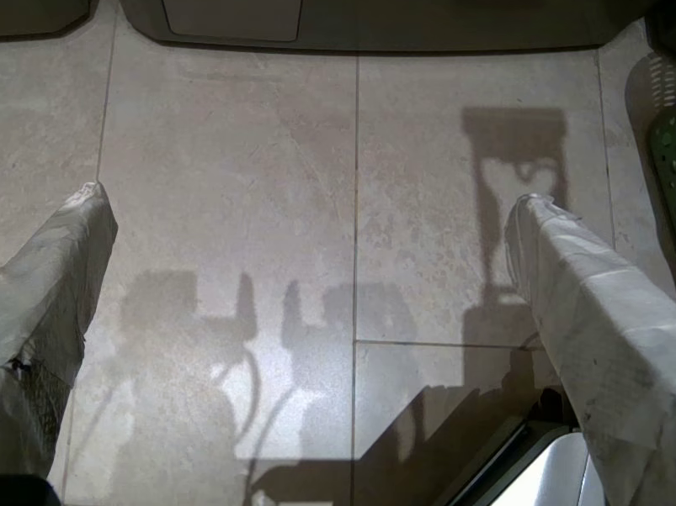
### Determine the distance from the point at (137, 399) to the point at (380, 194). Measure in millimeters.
390 mm

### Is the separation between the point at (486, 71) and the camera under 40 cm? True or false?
false

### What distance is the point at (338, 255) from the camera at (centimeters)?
Roughly 68 cm.

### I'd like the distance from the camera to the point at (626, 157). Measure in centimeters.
I'd say 76 cm.

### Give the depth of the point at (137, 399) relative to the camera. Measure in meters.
Close to 0.61 m.

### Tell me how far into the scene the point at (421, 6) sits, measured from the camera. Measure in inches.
Maybe 25 in.

